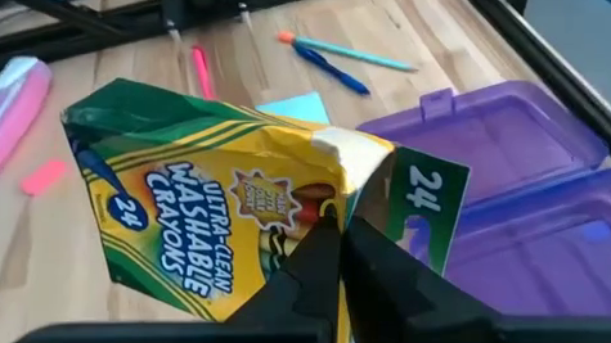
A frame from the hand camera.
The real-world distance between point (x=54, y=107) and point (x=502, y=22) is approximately 59.3cm.
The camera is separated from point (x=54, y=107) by 53.9cm.
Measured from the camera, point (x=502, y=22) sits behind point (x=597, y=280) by 19.4cm.
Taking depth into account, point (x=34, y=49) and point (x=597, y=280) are 72.3cm apart.
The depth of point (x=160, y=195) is 12.3cm.
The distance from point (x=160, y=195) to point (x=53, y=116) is 49.9cm.
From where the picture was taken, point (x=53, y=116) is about 52.8cm away.
